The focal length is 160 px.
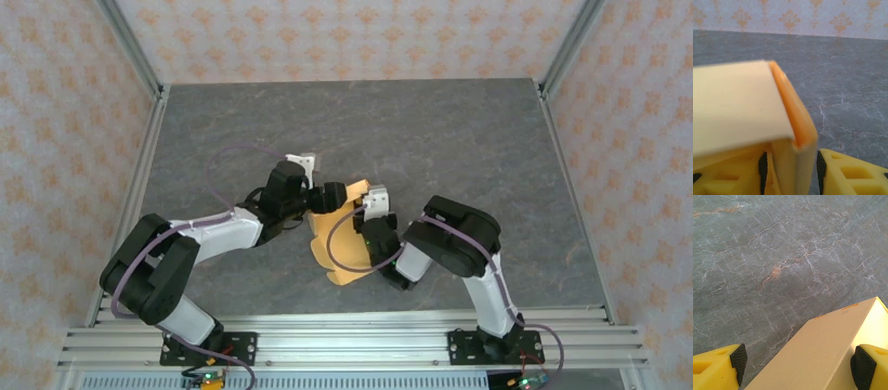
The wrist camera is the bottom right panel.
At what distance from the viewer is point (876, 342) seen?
4.08 inches

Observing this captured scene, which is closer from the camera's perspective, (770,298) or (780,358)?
(780,358)

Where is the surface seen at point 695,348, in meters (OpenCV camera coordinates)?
(-0.083, 0.049, 0.142)

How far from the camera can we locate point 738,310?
171 millimetres

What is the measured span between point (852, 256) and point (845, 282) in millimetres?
73

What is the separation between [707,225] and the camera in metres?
0.188

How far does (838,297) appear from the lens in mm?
248

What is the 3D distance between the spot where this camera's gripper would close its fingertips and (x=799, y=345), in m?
0.051

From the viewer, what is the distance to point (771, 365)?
14.5 cm

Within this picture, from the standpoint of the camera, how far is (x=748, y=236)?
209 millimetres

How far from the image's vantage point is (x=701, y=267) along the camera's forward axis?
0.169 metres

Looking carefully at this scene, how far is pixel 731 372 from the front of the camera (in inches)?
3.04

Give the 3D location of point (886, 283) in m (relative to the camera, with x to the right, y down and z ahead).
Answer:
(0.205, -0.020, 0.331)

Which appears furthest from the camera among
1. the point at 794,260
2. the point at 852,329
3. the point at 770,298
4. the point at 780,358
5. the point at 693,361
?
the point at 794,260

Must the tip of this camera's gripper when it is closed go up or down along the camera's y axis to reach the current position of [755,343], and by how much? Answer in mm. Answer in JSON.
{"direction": "down", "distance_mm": 18}

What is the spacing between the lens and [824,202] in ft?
1.071

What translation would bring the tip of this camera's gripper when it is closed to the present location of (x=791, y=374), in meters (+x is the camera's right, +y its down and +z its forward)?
(-0.005, 0.018, 0.010)

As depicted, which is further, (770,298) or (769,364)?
(770,298)

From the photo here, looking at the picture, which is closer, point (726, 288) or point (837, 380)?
point (837, 380)

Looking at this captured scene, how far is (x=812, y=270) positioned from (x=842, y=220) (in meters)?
0.171

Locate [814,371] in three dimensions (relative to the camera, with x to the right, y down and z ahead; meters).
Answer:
(0.014, 0.045, 0.090)

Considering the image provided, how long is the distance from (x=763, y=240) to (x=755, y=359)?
149 mm

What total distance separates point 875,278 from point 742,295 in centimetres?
26.8

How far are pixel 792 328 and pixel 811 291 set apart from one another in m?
0.063

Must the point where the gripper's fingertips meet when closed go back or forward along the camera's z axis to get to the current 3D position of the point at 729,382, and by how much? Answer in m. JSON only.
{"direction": "back", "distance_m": 0.017}

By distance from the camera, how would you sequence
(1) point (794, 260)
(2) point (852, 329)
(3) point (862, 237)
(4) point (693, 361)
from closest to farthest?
1. (4) point (693, 361)
2. (2) point (852, 329)
3. (1) point (794, 260)
4. (3) point (862, 237)

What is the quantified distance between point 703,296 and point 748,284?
0.153 ft
